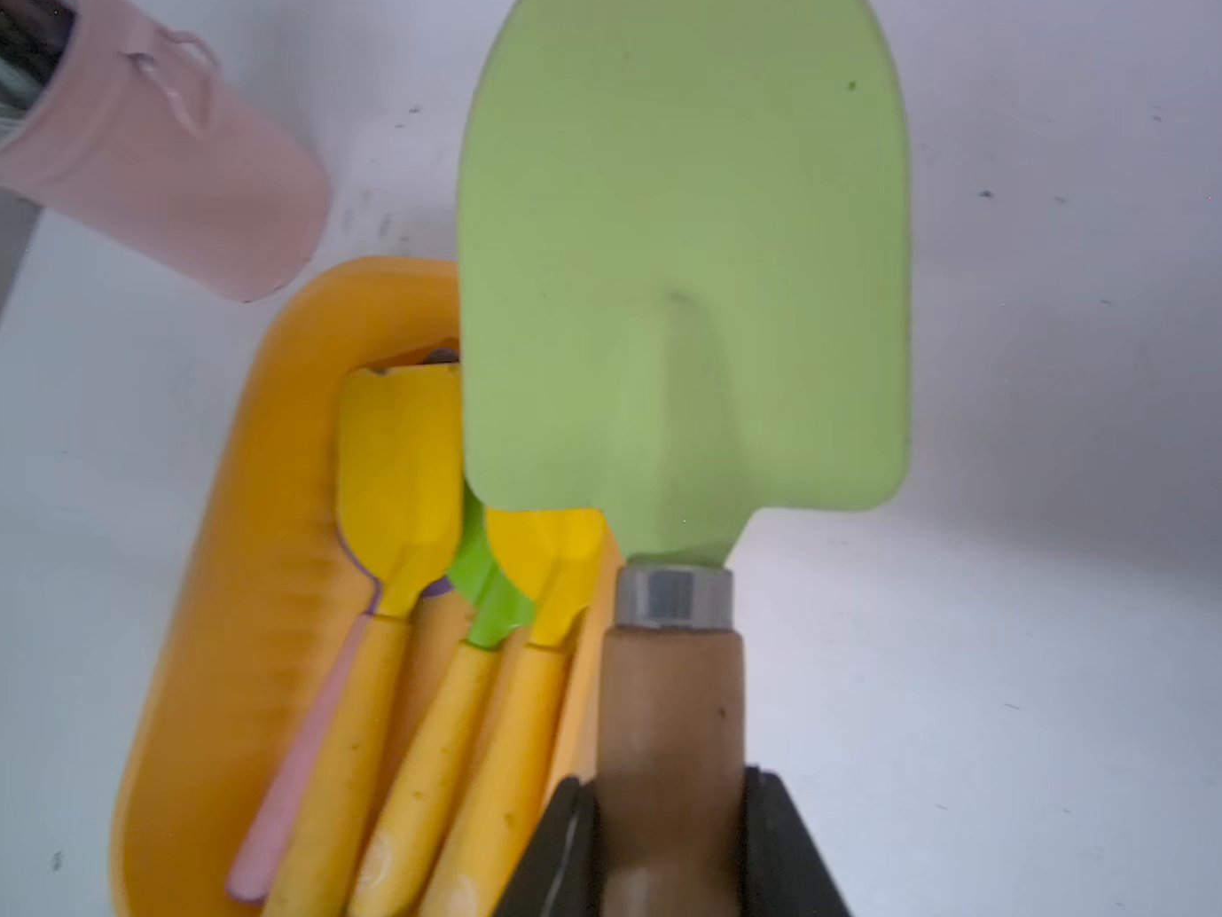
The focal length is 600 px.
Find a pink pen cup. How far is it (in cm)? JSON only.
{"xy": [168, 178], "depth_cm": 26.7}
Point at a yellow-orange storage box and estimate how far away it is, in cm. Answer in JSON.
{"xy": [205, 675], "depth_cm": 22.3}
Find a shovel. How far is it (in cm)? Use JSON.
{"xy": [684, 242], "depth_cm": 9.1}
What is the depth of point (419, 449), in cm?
24.9
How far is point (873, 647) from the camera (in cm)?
21.7
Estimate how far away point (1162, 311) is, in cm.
21.5
